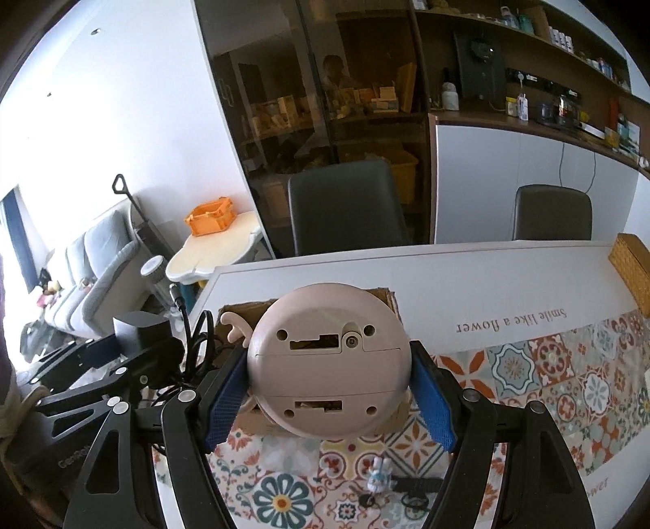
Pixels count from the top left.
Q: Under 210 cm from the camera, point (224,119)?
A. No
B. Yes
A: B.
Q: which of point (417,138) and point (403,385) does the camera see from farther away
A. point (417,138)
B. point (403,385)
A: A.
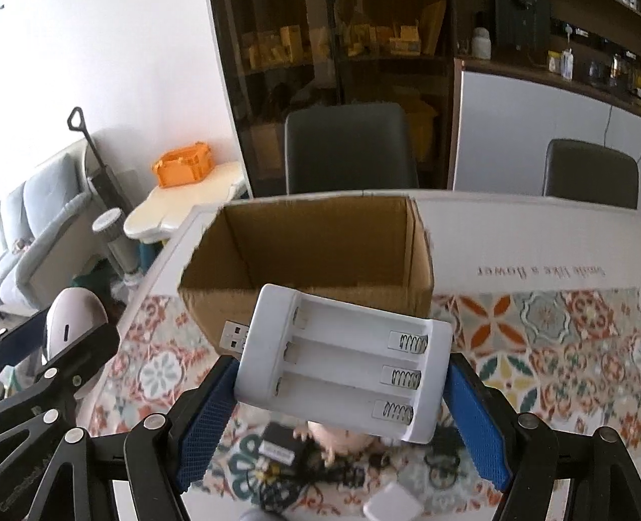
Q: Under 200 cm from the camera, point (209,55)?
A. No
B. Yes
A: B.
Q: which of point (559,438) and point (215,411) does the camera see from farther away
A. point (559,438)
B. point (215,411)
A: B.
